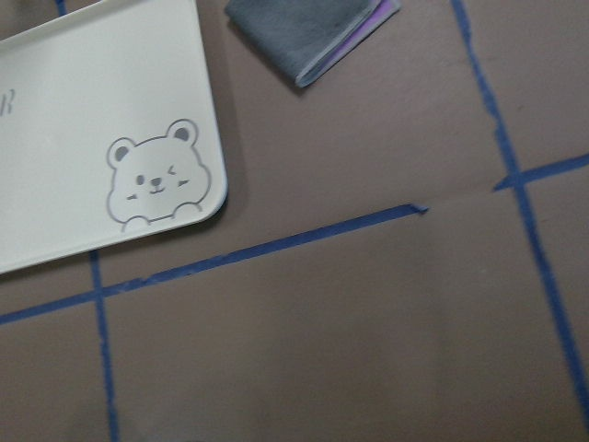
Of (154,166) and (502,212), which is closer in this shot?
(502,212)

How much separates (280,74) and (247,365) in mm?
274

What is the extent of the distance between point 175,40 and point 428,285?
0.351 metres

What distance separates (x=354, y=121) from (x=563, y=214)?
0.189 meters

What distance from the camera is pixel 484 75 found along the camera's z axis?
1.216 ft

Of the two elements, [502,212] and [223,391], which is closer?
[502,212]

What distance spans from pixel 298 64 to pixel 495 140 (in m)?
0.188

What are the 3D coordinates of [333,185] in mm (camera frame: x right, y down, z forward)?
(34, -31, 385)

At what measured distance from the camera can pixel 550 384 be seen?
324 millimetres

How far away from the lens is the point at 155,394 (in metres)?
0.391

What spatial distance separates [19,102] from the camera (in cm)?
48.1

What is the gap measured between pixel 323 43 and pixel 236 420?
0.351 meters

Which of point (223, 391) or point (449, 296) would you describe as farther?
point (223, 391)

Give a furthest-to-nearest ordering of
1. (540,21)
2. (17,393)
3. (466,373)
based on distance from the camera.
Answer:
1. (17,393)
2. (540,21)
3. (466,373)

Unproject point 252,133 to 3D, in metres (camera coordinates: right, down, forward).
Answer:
(-0.042, -0.084, 0.411)

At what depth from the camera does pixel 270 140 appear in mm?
406

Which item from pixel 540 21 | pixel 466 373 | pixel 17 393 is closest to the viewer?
pixel 466 373

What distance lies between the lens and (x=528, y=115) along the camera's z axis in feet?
1.172

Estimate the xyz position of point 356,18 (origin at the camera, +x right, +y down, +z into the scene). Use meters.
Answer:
(0.057, -0.187, 0.397)

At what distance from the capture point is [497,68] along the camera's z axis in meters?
0.369

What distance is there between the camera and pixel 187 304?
398 mm

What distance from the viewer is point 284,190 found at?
1.294 ft

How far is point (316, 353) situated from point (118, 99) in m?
0.328
